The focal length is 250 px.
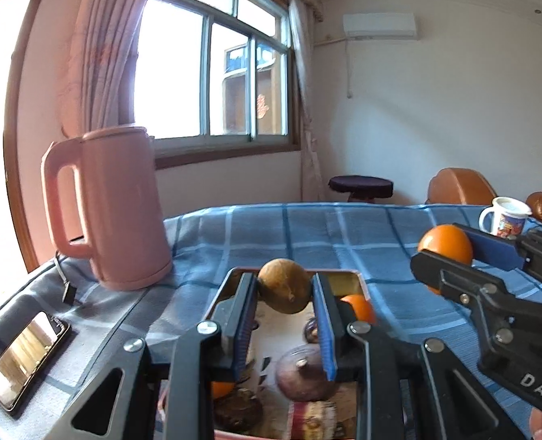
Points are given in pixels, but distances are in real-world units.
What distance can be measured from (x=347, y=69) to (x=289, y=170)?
1.30 m

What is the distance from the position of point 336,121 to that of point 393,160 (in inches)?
29.05

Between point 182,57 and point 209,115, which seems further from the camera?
point 209,115

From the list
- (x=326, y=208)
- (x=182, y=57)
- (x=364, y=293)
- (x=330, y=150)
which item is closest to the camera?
(x=364, y=293)

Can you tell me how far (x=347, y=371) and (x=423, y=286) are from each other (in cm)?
29.8

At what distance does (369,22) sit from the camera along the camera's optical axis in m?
1.78

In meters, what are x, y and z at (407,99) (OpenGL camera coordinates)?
(1.353, 1.212, -1.991)

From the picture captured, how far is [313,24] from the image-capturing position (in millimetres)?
2104

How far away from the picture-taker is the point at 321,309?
0.298ft

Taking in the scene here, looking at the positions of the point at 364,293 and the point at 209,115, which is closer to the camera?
the point at 364,293

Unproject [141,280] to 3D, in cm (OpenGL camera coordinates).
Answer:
(-18.7, -8.7, -31.5)

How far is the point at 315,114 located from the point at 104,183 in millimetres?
2612

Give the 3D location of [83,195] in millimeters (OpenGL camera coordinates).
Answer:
(-256, 32, -264)

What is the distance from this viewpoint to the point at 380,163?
2.35 meters

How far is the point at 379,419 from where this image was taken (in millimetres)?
40

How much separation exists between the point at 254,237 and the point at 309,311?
187 millimetres

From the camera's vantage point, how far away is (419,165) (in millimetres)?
2139

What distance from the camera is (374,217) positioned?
44.9 cm

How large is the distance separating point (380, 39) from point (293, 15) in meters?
0.94

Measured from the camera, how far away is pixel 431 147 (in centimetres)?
201.6

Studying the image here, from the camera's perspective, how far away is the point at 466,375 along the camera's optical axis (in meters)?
0.04

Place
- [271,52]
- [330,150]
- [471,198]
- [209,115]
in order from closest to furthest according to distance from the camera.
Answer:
[471,198] → [209,115] → [271,52] → [330,150]
